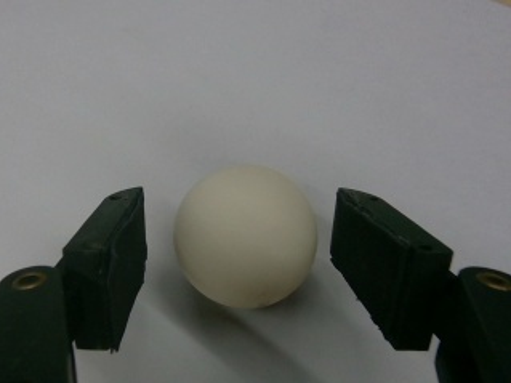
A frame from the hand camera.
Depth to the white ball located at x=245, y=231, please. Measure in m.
The z-distance from the camera to the white ball located at x=245, y=231 is 0.084 m.
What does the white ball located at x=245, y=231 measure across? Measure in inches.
The physical width of the white ball located at x=245, y=231 comes out to 1.5 in.
